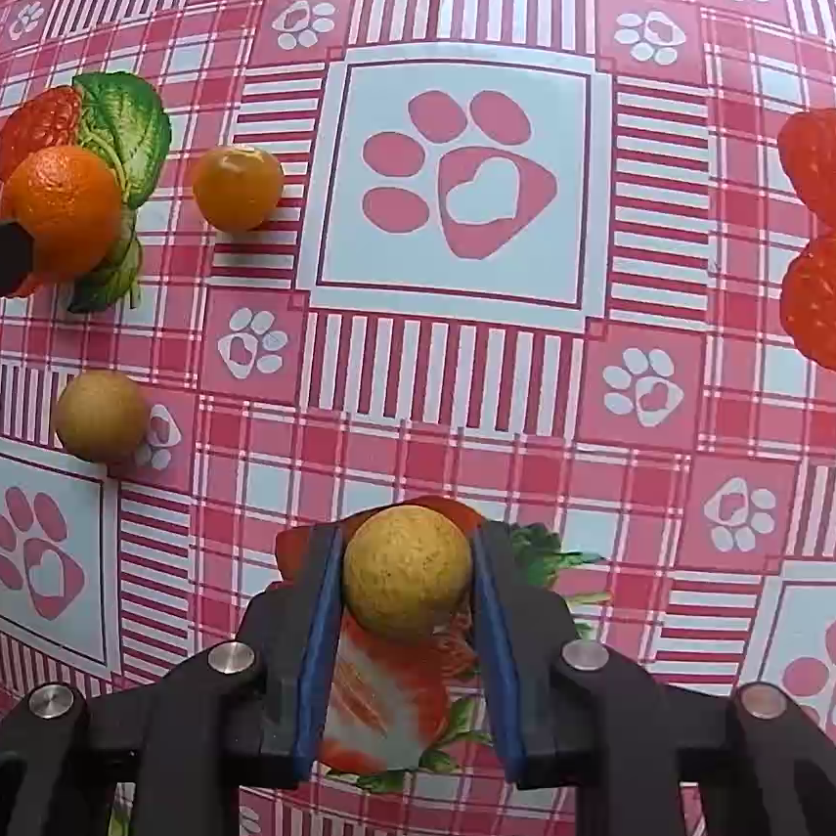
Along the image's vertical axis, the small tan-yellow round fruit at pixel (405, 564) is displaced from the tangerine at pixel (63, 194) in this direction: down.
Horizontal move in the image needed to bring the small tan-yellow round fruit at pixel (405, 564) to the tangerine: left.
